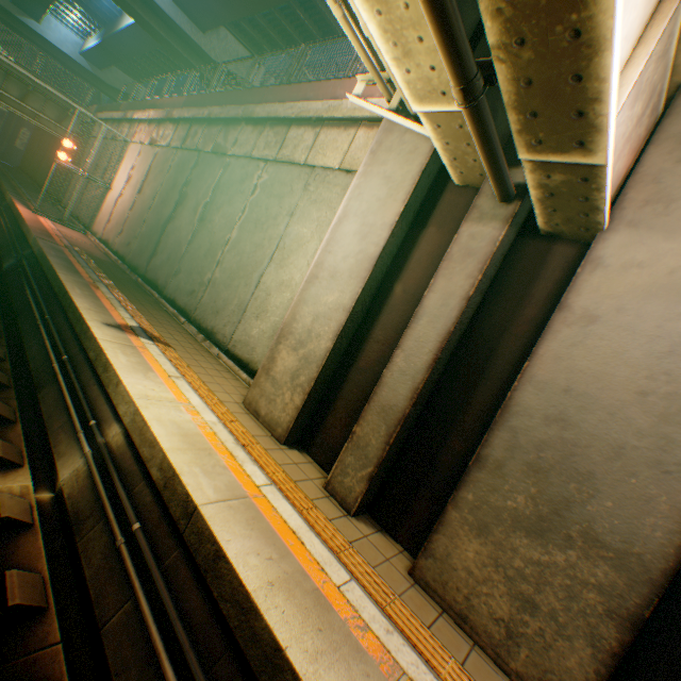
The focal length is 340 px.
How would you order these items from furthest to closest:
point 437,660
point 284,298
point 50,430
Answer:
point 284,298 > point 50,430 > point 437,660

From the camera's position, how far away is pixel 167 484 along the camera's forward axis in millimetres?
3566

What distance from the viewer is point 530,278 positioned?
4.05 metres

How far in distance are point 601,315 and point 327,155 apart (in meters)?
6.32

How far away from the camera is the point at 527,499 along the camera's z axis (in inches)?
129

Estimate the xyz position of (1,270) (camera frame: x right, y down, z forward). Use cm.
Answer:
(-1051, -216, 1055)

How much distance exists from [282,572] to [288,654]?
25.9 inches

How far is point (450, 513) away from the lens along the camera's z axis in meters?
3.64

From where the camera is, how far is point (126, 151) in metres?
16.2

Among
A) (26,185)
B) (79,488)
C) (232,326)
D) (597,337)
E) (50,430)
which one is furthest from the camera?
(26,185)

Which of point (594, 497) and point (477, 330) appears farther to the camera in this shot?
point (477, 330)

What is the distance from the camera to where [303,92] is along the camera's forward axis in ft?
29.4

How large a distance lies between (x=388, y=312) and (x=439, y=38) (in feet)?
10.4

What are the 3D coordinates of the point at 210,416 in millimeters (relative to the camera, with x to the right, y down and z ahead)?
(-1899, 1108, 4961)

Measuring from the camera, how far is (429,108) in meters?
3.64

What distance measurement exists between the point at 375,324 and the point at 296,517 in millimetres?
2820

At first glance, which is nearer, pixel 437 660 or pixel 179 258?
pixel 437 660

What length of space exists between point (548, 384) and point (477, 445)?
1.08 meters

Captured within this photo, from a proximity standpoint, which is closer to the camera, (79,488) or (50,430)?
(79,488)

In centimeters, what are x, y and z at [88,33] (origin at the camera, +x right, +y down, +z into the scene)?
(-2469, -3012, 3341)

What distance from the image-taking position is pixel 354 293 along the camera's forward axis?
5.09 meters

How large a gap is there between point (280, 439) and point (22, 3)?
49379mm

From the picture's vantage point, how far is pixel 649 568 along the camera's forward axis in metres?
2.71
